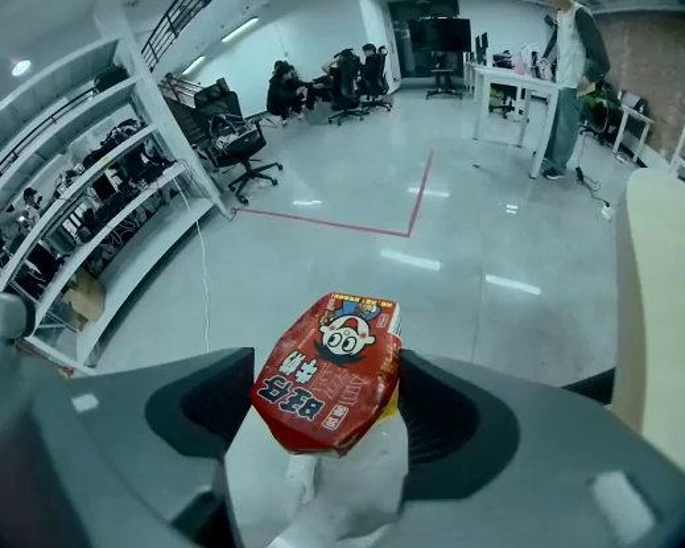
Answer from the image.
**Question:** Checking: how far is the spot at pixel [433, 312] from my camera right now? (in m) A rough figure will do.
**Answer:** 0.81 m.

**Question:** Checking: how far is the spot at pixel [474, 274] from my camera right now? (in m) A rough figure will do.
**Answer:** 0.87 m.

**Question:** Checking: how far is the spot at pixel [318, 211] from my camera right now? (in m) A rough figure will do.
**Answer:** 1.39 m.

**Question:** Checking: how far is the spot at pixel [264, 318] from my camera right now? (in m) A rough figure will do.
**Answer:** 0.95 m.

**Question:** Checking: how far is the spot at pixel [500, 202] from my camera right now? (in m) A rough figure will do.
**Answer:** 1.09 m.

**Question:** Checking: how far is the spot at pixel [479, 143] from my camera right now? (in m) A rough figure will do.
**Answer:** 1.63 m.

